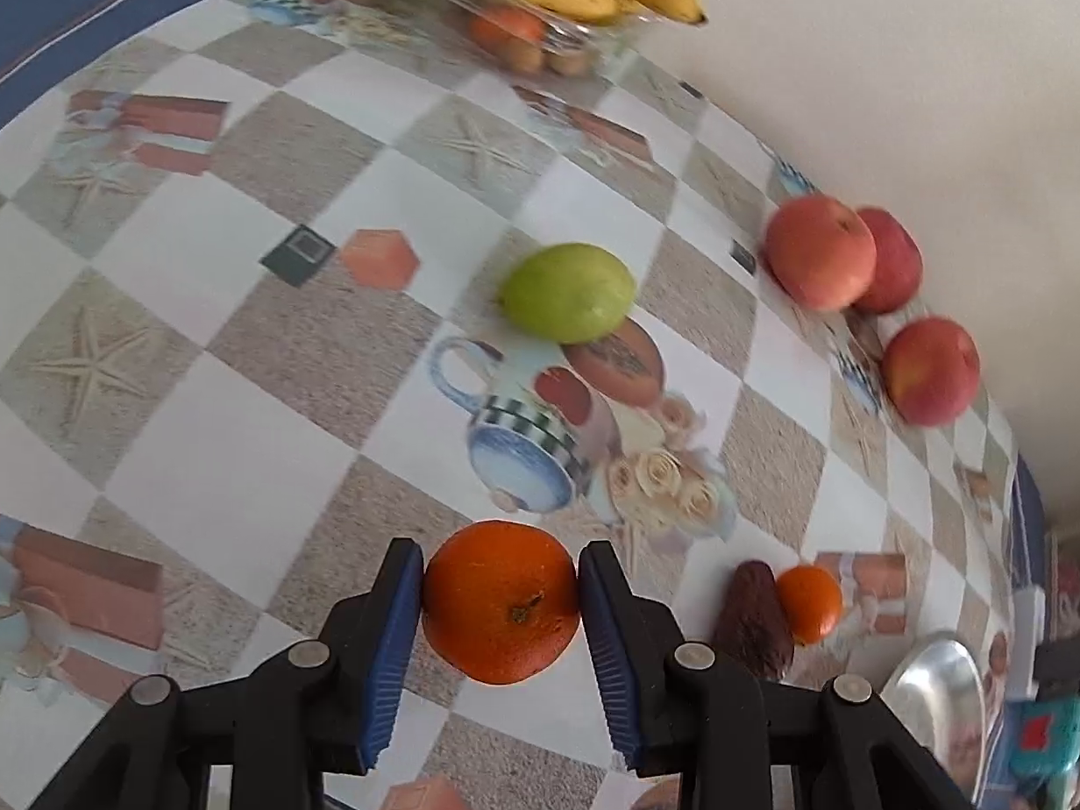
If someone denied that the green fruit at (570, 294) is nearer the camera than the big orange at (501, 583), would they be wrong or right?
Answer: right
If this were one lens of a stereo pair, which would show the smaller disparity between left and right images: the big orange at (501, 583) or the green fruit at (570, 294)?
Answer: the green fruit
